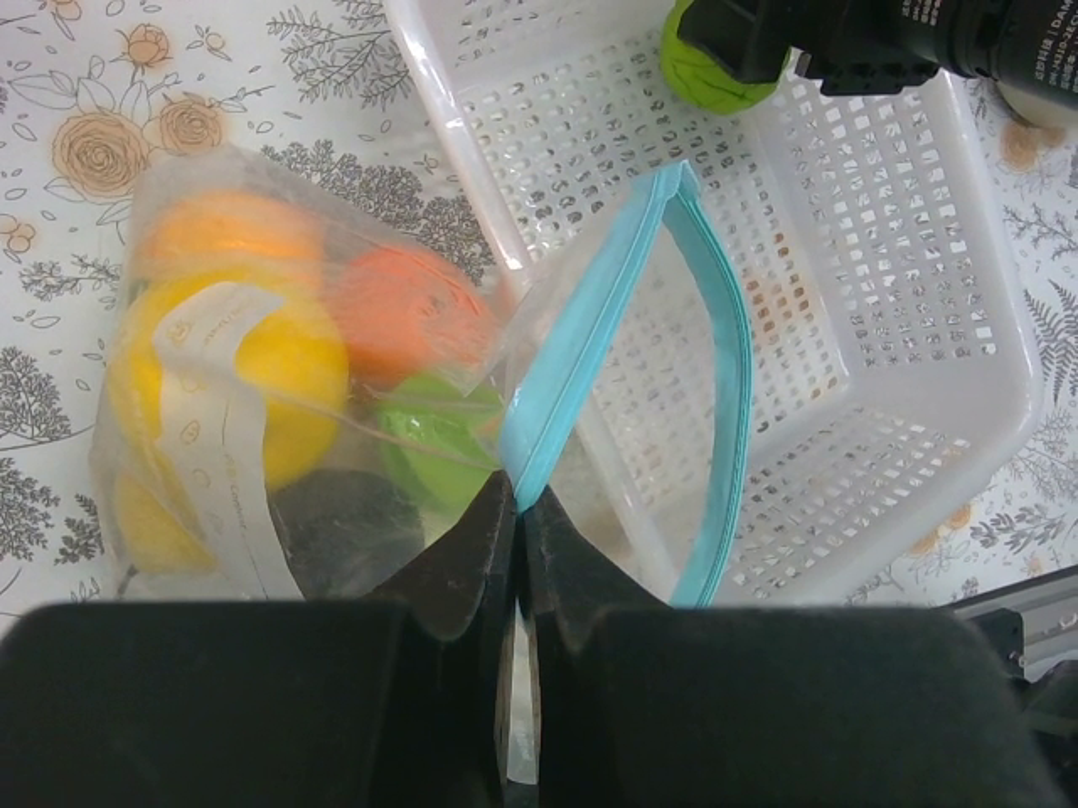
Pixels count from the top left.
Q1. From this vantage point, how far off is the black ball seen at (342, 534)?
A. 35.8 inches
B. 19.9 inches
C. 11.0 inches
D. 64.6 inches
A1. C

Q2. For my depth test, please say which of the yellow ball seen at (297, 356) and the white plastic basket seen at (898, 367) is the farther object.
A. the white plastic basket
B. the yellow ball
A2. A

